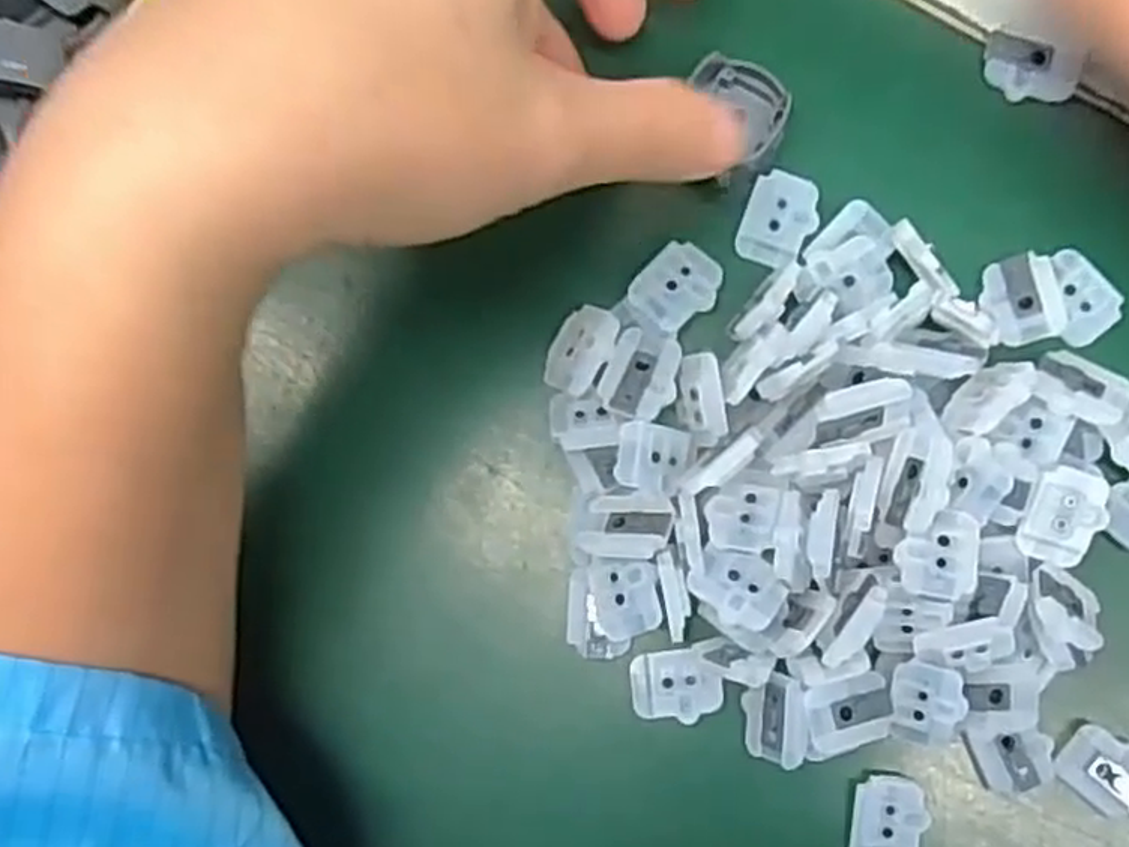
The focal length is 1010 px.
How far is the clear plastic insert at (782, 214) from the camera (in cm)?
24.3
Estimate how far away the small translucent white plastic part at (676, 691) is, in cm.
24.0
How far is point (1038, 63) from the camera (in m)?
0.24
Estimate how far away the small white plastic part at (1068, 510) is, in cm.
22.7
